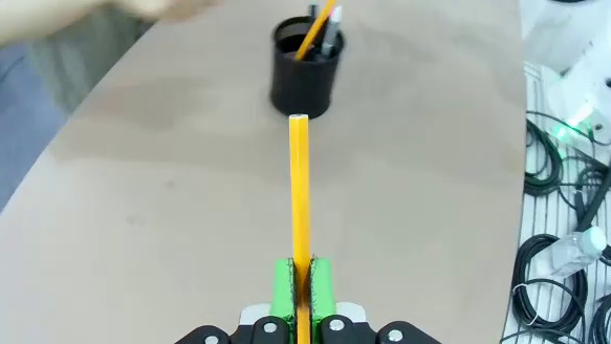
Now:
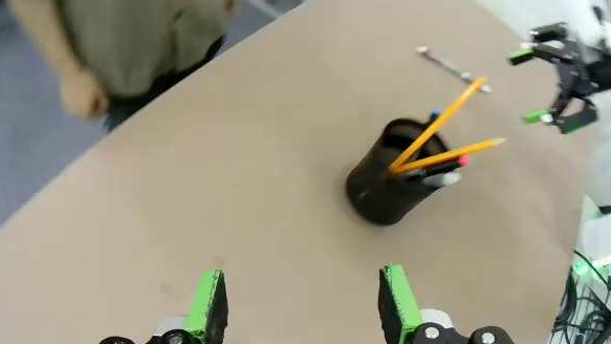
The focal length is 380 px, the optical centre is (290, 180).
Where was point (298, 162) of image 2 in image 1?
[225, 89]
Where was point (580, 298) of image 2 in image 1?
[565, 158]
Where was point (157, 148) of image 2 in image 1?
[109, 115]
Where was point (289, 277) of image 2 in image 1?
[237, 178]
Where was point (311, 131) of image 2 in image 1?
[233, 64]
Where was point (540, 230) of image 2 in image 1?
[480, 90]
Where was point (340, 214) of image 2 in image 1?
[271, 118]
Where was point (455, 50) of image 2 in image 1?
out of view
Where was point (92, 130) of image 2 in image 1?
hidden
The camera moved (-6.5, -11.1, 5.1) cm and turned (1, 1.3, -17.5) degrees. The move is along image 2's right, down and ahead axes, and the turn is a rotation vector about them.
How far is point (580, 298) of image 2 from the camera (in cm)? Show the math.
Match in image 1: (565, 158)
Lens distortion: too large to triangulate
Estimated depth ≈ 60.8 cm
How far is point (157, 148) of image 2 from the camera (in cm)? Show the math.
Match in image 1: (109, 115)
Lens distortion: too large to triangulate
Estimated depth ≈ 39.6 cm
